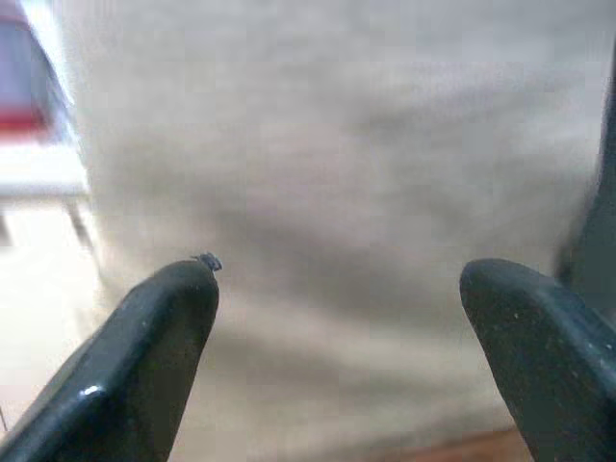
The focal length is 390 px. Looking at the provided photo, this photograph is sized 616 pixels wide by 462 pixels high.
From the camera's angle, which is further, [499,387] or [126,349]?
[499,387]

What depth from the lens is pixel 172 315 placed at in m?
0.073

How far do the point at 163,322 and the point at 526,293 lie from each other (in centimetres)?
6.8

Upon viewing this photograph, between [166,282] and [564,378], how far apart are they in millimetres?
75

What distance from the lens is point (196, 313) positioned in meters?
0.086

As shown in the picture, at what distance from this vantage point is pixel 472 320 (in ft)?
0.325

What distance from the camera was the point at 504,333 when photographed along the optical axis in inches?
3.24

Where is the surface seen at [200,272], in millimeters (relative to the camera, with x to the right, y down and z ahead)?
(-26, 10, 91)

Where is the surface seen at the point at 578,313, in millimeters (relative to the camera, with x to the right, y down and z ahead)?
(46, 14, 66)

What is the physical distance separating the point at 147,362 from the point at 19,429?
18 millimetres

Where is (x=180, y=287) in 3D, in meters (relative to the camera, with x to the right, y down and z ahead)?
(-0.027, 0.012, 0.080)

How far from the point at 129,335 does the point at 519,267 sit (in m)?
0.079

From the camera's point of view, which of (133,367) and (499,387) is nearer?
(133,367)

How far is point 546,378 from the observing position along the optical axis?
0.069 m

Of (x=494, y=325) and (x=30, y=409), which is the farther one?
(x=494, y=325)

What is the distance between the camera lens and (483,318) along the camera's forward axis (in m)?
0.092

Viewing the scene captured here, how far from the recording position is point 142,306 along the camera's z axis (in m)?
0.071

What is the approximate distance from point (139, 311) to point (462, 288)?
7.8 centimetres

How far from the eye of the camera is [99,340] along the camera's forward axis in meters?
0.063

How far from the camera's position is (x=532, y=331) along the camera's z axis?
7.2 centimetres
